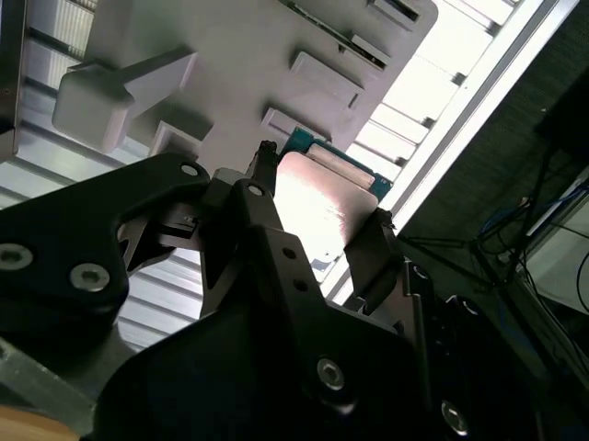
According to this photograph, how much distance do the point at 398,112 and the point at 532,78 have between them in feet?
3.372

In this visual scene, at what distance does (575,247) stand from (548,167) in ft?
0.904

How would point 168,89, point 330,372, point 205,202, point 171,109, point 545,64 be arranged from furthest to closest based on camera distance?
point 545,64 → point 171,109 → point 168,89 → point 205,202 → point 330,372

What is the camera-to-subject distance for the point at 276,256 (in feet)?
0.269

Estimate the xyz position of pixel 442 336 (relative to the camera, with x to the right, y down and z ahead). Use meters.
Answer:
(0.036, 0.028, 0.087)

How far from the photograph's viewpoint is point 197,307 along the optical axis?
0.424 metres

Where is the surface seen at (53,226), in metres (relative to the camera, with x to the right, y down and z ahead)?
(-0.045, 0.001, 0.069)

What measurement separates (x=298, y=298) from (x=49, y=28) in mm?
320

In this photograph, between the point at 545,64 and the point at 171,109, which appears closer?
the point at 171,109

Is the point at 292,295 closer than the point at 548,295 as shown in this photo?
Yes

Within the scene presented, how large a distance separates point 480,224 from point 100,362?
1450mm

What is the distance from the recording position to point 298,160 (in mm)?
133

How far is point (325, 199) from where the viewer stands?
142 mm

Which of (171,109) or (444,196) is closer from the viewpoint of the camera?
(171,109)

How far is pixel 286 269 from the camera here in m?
0.080

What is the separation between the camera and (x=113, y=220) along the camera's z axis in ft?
0.252

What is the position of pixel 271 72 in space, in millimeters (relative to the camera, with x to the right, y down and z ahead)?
(-17, -113, 282)

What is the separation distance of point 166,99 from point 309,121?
0.387 feet

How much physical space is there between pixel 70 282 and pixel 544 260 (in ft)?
4.741

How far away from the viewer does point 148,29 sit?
10.61 inches

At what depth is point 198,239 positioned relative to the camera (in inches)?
4.20

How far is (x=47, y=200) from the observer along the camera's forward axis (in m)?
0.073

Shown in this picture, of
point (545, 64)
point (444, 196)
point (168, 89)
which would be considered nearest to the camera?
point (168, 89)
